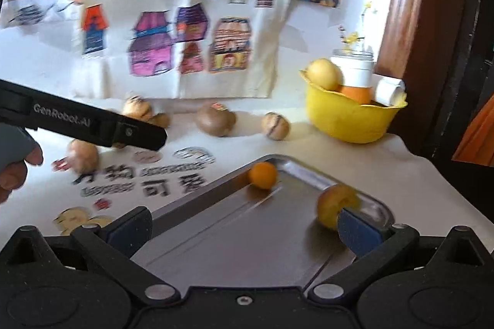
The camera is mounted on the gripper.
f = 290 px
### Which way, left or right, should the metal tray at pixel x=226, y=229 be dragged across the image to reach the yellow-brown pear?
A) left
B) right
B

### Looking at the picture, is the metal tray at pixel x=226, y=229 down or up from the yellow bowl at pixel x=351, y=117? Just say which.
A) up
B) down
B

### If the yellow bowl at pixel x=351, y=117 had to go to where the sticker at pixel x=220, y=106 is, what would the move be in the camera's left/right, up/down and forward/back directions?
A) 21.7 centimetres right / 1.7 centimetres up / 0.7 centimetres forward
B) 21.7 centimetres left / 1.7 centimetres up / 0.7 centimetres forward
B

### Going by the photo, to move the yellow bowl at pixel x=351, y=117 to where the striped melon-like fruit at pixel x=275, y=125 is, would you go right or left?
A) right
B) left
B

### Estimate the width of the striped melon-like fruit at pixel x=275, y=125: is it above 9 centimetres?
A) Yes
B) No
B

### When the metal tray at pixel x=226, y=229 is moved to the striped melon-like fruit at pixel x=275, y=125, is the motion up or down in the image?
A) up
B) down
A

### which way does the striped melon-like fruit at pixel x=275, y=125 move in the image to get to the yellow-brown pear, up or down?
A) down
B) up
A

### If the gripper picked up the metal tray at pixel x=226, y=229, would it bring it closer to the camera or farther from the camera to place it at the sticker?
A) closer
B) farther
B

